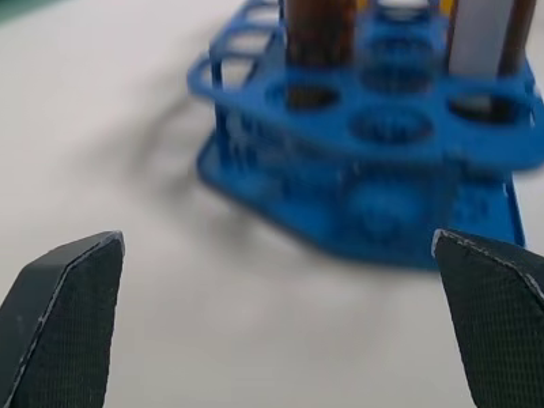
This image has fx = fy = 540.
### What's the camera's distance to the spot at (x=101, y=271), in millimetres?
Estimated at 90 millimetres.

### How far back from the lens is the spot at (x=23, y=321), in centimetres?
6.5 centimetres, roughly.

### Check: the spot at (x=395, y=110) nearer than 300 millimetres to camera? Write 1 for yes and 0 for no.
1

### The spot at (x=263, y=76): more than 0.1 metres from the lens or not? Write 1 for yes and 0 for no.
1

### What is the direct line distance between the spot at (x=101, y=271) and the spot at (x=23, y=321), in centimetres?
approx 2.5 centimetres

